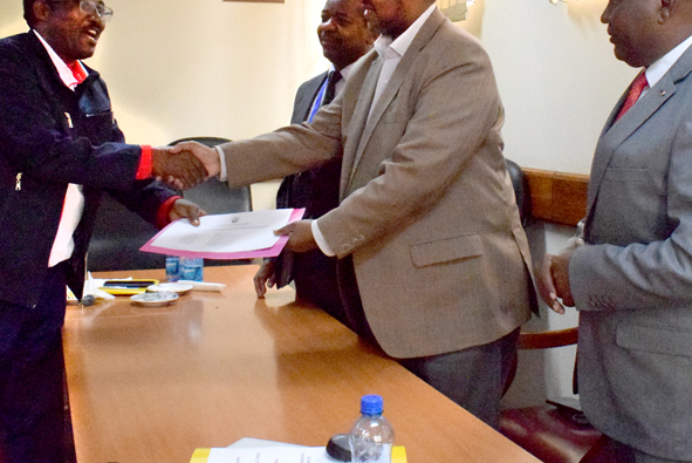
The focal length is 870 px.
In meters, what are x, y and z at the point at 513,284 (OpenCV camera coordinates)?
(0.42, 0.13, 2.16)

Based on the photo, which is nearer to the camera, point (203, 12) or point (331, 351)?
point (331, 351)

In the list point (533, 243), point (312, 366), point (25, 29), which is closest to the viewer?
point (312, 366)

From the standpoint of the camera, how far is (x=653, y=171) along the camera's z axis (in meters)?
1.61

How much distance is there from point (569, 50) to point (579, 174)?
480mm

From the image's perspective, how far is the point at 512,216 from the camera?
7.15 feet

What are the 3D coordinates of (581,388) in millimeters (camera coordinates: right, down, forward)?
(490, 326, 1800)

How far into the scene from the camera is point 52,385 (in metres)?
2.72

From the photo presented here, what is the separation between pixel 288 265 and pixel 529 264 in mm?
774

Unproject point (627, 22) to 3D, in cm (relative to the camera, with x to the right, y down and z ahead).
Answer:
(56, -42, 168)

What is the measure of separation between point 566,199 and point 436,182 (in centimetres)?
125

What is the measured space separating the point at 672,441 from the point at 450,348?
0.60 m

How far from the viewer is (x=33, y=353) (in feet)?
8.33

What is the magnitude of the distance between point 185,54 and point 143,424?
170 inches

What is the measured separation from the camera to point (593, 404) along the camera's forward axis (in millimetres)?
1779

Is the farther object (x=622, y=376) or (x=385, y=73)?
(x=385, y=73)

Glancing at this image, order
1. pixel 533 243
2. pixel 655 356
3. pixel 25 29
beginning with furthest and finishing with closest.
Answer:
pixel 25 29 → pixel 533 243 → pixel 655 356

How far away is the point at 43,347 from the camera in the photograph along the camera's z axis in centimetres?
255

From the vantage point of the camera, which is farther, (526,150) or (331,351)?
(526,150)

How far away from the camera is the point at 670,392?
1617 millimetres

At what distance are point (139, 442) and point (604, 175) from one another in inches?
40.1

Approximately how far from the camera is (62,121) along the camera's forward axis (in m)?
2.48

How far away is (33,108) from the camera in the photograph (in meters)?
2.35
